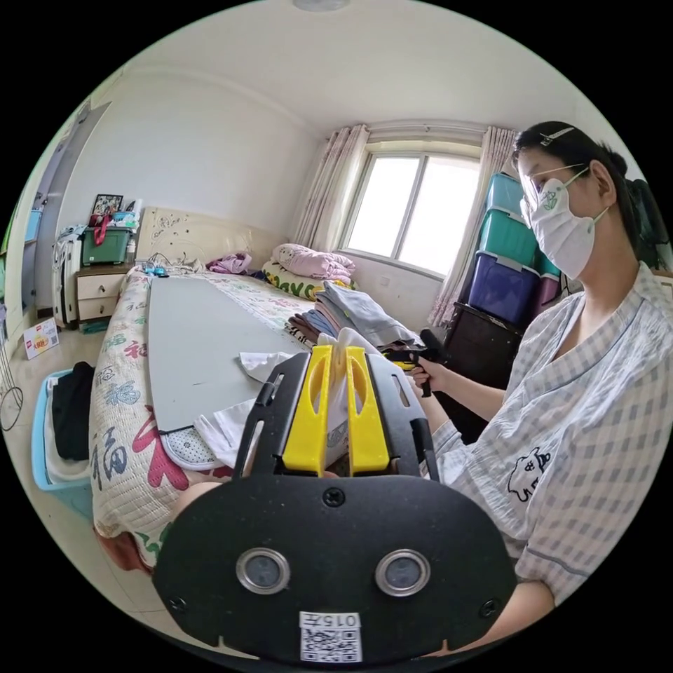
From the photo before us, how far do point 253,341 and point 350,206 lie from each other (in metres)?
2.564

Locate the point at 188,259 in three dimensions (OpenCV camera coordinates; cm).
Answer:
(-156.1, -87.8, 158.1)

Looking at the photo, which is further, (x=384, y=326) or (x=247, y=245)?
(x=247, y=245)

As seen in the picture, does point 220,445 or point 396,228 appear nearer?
point 220,445

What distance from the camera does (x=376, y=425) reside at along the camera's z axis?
7.3cm

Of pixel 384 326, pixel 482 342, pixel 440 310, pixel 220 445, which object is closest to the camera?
pixel 220 445

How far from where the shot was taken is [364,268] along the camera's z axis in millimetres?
2155

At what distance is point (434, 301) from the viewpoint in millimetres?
1784

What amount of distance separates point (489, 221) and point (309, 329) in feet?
4.385

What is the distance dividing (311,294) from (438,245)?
4.799 feet

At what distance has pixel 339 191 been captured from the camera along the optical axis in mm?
2075

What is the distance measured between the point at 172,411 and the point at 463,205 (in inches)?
104.36

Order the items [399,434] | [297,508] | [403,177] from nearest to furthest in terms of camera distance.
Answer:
[297,508] → [399,434] → [403,177]

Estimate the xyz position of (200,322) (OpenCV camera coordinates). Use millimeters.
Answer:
(-541, -84, 662)

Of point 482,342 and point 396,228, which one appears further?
point 396,228

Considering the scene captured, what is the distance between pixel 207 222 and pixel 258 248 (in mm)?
826

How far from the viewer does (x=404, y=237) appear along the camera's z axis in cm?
204.0

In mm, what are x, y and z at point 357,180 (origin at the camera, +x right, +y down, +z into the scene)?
(261, -2257, 2170)

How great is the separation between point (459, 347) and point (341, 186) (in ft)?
7.726

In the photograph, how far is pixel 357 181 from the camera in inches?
86.47

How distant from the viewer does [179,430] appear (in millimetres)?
252

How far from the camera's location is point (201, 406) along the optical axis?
0.321 m
